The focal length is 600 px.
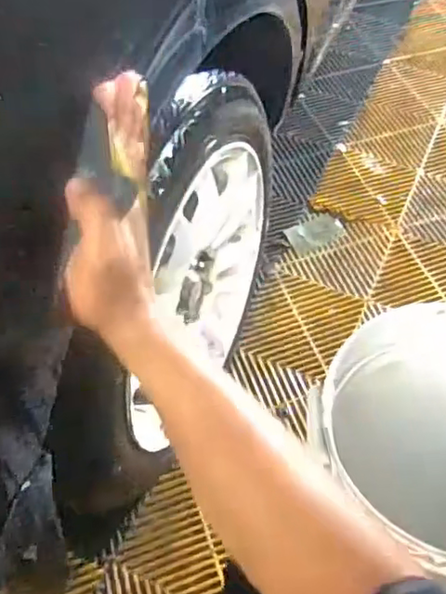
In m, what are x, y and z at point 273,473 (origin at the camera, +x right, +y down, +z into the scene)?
(0.031, 0.106, 0.370)

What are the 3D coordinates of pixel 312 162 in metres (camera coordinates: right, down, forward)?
(0.191, -0.287, 1.254)

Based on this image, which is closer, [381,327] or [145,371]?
[145,371]

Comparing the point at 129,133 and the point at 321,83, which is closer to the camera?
the point at 129,133

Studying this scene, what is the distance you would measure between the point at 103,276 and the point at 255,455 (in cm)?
14.3

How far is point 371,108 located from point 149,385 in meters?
1.147

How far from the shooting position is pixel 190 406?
38.0 cm

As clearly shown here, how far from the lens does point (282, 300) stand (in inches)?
42.45

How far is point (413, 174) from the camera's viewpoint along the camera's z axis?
4.012 feet

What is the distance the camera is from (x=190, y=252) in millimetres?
711

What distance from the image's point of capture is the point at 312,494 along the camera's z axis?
0.367m

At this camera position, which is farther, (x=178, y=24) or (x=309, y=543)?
(x=178, y=24)

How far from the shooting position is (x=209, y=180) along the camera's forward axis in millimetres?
669

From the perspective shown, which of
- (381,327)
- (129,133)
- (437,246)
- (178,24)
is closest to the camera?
(129,133)

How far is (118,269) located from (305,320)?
713 millimetres

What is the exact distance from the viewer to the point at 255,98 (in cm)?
73.5

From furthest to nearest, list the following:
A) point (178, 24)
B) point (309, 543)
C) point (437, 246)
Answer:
1. point (437, 246)
2. point (178, 24)
3. point (309, 543)

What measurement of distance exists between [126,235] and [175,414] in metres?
0.116

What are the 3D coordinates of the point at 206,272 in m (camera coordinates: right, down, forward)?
(-0.020, -0.035, 0.796)

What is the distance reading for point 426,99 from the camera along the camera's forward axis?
136.3 cm

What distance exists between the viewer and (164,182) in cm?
55.8

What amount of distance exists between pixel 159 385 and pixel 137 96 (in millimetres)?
200

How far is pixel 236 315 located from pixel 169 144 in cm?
40.0
